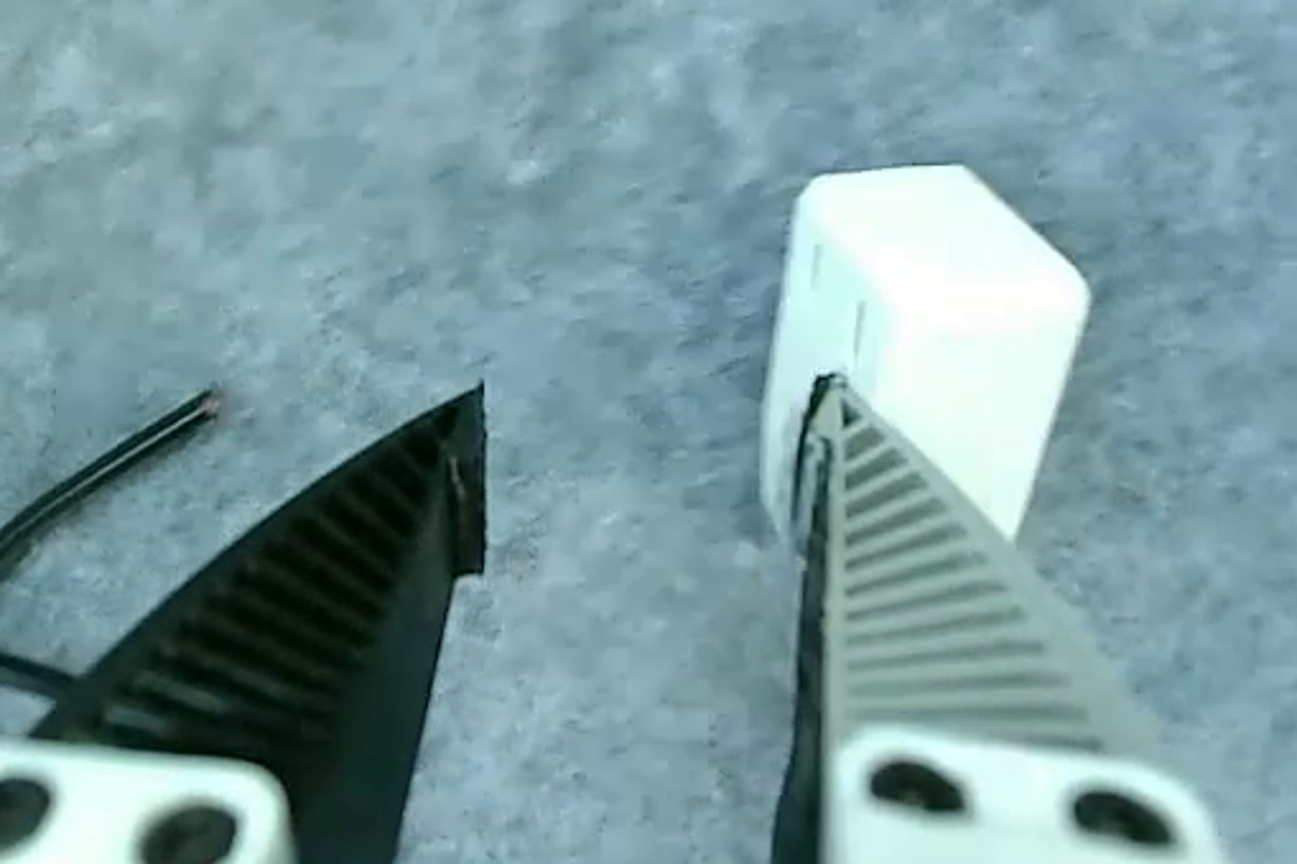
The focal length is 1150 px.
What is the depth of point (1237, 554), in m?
0.156
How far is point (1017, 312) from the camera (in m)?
0.117
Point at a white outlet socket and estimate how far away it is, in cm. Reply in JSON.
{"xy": [928, 322], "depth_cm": 11.7}
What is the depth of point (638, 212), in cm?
14.2
